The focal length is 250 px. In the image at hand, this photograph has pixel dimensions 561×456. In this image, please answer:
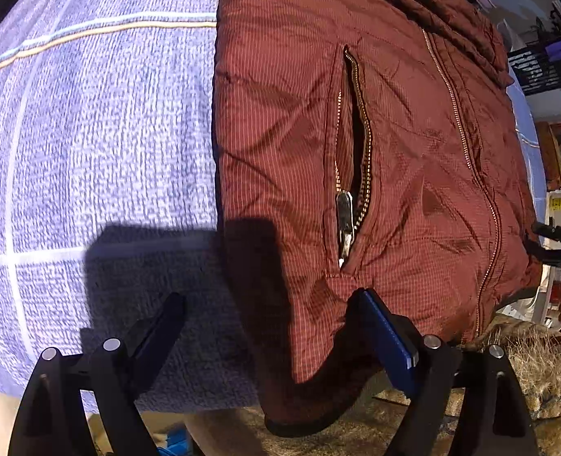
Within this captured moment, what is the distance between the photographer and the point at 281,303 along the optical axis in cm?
10.4

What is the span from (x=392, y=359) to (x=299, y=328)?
0.140 feet

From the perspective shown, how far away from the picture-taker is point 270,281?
0.105m

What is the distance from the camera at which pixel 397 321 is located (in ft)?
0.296

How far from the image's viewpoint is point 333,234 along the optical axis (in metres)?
0.120

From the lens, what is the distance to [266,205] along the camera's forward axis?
10.8cm

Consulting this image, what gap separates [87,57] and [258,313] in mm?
188

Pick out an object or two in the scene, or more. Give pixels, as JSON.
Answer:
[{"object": "blue checked bedsheet", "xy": [91, 133]}, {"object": "maroon quilted jacket", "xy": [376, 133]}, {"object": "patterned rug", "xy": [356, 447]}]

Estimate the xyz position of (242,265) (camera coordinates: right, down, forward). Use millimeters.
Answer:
(-16, 16, 107)

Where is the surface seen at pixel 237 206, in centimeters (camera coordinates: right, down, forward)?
(-1.9, -1.0, 10.8)

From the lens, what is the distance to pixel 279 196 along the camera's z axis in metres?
0.109

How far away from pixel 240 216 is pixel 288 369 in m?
0.074

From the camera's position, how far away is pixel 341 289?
0.119 meters

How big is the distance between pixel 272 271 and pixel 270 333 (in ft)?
0.092

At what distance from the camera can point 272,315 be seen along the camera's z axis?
104mm
